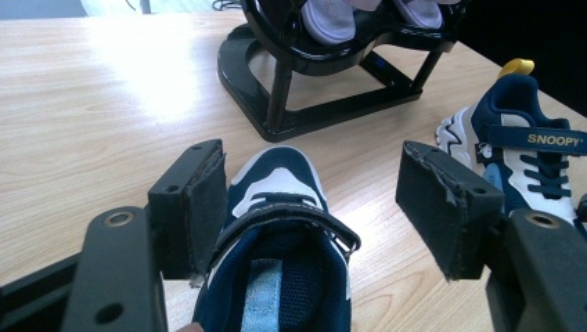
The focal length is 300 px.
Pixel (438, 139) or pixel (422, 295): which one is farther away from the camera? Answer: Pixel (438, 139)
Where along the depth axis is pixel (526, 103), counting from the camera? Answer: Around 0.314 m
I want to know how far pixel (202, 253) is from the camera. Answer: Around 0.083 m
